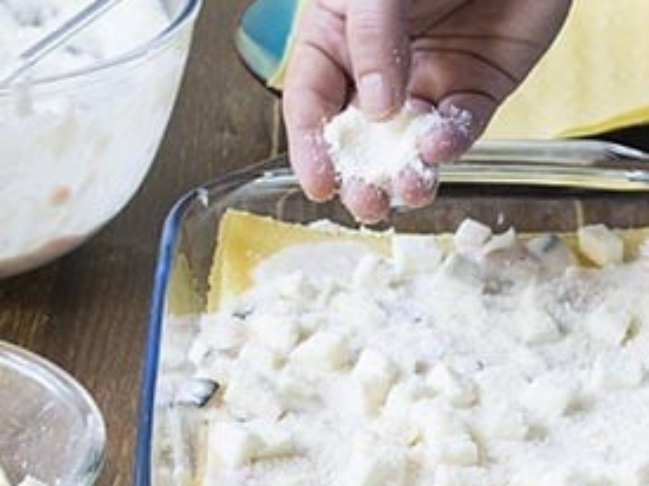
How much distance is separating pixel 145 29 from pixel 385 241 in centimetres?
29

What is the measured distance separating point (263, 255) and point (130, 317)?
0.42 ft

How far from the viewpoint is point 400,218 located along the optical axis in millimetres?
1319

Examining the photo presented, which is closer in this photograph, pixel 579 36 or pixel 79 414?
pixel 79 414

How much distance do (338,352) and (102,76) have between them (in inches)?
11.0

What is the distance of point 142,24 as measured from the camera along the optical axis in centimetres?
150

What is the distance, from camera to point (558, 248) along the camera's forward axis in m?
1.29

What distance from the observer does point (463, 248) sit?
1.28 meters

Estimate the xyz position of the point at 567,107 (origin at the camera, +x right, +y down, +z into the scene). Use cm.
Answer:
(18, -10, 153)

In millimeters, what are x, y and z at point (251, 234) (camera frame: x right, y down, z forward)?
(-45, -5, 1289)

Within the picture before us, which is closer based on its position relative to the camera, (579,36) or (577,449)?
(577,449)

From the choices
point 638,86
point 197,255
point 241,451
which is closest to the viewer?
point 241,451

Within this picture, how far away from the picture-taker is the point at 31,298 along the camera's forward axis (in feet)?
4.56

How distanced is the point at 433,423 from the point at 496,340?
121 millimetres

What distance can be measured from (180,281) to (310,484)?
209 mm

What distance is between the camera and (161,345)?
3.73 ft

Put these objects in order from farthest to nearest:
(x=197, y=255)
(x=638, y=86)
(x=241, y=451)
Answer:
(x=638, y=86) → (x=197, y=255) → (x=241, y=451)

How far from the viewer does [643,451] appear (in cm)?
108

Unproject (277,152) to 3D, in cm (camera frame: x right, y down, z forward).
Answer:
(-3, -7, 155)

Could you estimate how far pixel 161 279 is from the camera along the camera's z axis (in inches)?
46.4

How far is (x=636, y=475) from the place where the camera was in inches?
41.4

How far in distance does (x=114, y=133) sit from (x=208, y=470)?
35 centimetres

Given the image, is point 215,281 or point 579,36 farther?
point 579,36
